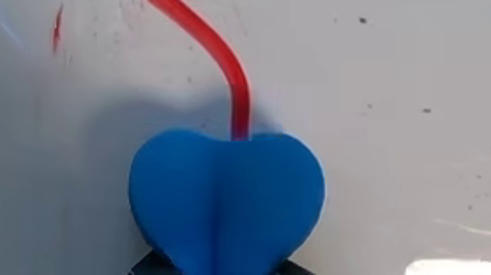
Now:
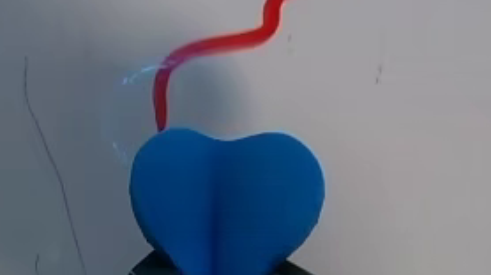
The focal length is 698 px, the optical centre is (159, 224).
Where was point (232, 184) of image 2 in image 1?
moved
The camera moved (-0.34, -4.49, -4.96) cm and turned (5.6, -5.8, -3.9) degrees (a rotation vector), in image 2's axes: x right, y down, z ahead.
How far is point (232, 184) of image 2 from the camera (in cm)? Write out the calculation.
Same point in image 1: it moved, so can't triangulate
Estimated depth ≈ 10.9 cm
